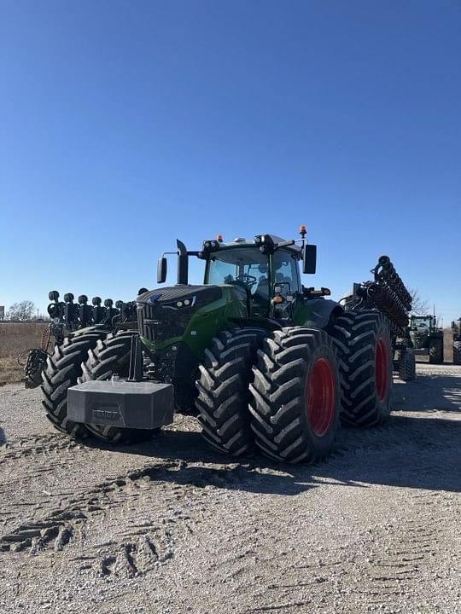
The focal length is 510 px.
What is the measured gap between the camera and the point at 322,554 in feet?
11.1

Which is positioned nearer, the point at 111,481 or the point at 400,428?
the point at 111,481

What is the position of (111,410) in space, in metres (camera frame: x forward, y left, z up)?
(5.11, 1.18, -1.03)

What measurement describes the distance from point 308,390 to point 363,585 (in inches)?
105

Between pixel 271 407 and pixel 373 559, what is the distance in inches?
76.4

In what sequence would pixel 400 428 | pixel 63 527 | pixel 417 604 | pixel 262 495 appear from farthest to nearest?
1. pixel 400 428
2. pixel 262 495
3. pixel 63 527
4. pixel 417 604

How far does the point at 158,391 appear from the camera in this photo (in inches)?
200

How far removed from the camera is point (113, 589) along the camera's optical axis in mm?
2910

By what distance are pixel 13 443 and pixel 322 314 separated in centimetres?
470

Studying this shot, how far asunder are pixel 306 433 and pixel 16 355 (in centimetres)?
1996

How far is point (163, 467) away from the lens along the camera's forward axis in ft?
17.6

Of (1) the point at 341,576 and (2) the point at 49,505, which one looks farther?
(2) the point at 49,505

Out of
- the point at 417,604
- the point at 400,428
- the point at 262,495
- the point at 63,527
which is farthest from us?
the point at 400,428

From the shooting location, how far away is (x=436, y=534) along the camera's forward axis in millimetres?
3768

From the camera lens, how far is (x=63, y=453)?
5953 mm

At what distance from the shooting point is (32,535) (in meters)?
3.65

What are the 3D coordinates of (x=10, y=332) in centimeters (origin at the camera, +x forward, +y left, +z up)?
(2850, 1218, -140)

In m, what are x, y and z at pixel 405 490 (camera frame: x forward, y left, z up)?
(4.76, -1.62, -1.70)

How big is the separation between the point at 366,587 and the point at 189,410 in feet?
12.6

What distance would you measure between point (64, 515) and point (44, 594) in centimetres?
121

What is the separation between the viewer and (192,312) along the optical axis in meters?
5.89

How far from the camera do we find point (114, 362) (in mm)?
6102

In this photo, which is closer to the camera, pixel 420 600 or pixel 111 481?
pixel 420 600
